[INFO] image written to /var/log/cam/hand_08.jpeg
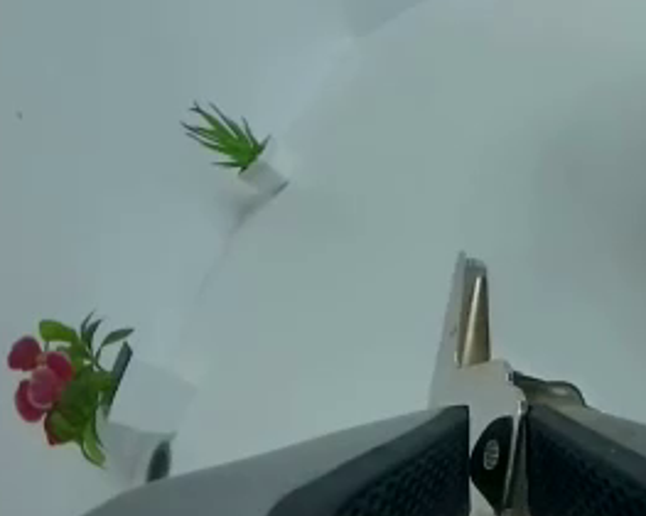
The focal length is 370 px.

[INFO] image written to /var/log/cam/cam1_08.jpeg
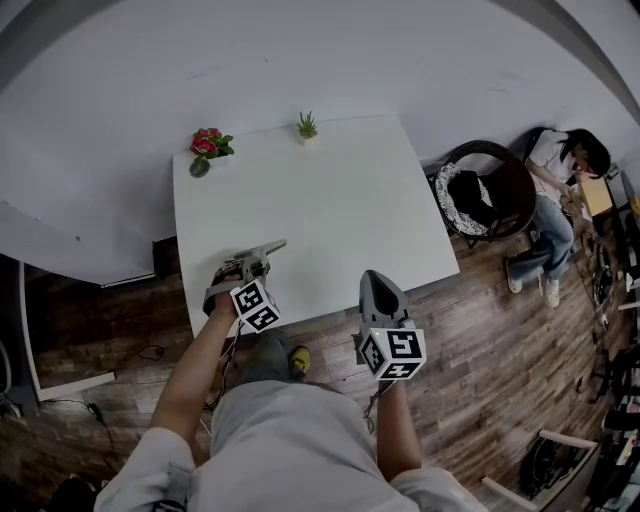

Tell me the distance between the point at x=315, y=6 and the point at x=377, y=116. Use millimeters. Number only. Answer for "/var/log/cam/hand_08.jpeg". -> 378
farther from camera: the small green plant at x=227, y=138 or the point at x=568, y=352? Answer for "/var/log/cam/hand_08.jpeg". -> small green plant at x=227, y=138
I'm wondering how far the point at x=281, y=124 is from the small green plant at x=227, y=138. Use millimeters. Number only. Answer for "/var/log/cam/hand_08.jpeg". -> 151
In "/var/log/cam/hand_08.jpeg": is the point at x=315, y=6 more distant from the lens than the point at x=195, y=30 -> yes
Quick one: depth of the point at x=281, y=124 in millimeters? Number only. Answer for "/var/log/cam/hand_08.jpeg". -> 581
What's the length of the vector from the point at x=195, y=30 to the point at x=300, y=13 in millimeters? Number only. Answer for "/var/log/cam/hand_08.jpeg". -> 198
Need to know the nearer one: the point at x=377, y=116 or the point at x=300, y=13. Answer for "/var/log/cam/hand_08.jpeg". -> point at x=377, y=116
